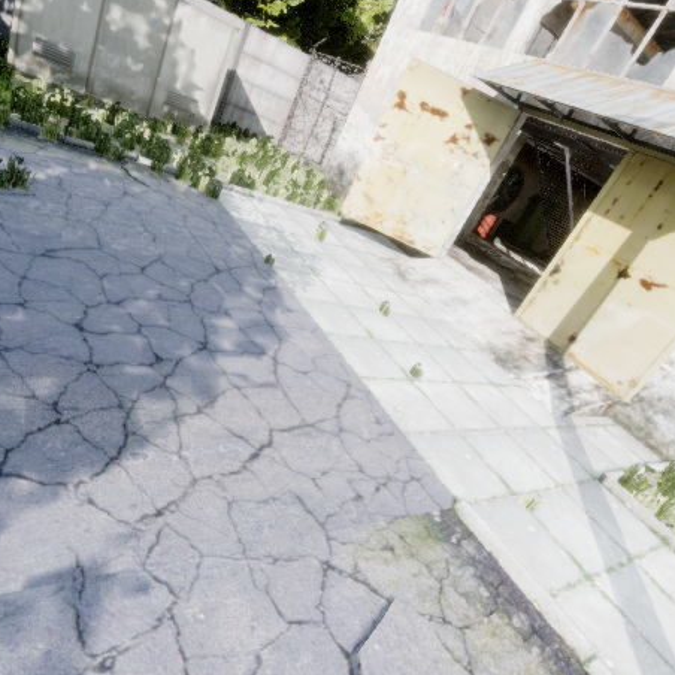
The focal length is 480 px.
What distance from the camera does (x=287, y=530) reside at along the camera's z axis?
12.0 feet

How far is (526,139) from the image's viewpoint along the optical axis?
16.4 meters

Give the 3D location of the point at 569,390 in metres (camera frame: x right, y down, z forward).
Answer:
(4.17, 0.95, 8.94)

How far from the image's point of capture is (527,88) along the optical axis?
9428 mm

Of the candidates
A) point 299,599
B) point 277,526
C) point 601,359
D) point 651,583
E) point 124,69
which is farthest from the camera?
point 124,69

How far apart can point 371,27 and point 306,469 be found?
23.0 m

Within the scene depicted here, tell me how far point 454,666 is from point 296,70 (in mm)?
20310

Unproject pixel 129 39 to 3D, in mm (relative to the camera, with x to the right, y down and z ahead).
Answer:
(-5676, -8095, 12498)

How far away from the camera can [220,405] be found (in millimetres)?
4525

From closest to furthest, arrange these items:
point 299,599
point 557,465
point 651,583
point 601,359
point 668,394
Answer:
point 299,599
point 651,583
point 557,465
point 668,394
point 601,359

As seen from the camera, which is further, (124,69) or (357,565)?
(124,69)

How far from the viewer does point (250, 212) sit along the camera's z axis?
409 inches

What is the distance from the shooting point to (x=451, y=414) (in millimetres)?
6528

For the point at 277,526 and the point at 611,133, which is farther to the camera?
the point at 611,133

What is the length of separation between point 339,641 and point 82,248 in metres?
5.23

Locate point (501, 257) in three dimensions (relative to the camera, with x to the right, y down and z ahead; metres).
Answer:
(6.06, -3.01, 18.21)

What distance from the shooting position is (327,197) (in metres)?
14.3

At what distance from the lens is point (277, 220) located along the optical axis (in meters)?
10.8

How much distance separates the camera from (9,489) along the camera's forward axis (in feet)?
9.60

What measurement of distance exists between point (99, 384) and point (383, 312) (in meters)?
5.44

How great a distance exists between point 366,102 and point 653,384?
466 inches

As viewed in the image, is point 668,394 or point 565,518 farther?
point 668,394

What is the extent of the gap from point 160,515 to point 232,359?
7.36ft
